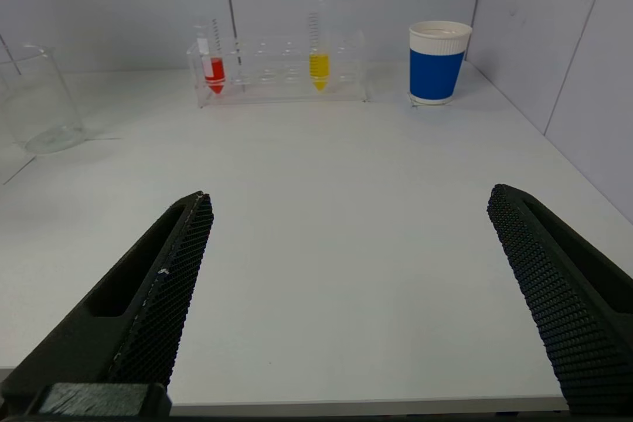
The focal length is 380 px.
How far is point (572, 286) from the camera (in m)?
0.08
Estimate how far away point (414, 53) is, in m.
0.48
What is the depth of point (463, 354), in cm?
23.3
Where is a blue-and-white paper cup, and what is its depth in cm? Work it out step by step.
Pixel: (439, 37)
Edges: (410, 63), (461, 63)
Apparent span = 461 - 410 = 51 px
Physical span: about 6.3 cm
Distance = focal length * physical span / apparent span = 380 * 6.3 / 51 = 46.9 cm
